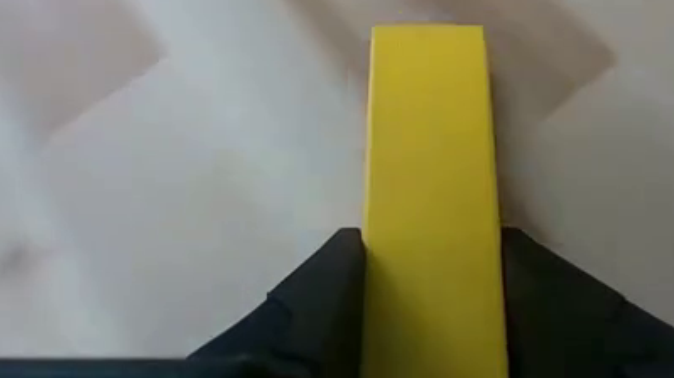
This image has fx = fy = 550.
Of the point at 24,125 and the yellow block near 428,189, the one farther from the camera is the point at 24,125.
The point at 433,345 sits 9.2 centimetres from the camera.
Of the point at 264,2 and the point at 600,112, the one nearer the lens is the point at 600,112.
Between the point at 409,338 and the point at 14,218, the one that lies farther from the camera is the point at 14,218.
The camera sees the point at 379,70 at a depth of 11.2 centimetres.
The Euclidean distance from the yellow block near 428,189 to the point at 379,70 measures 2.8 centimetres.
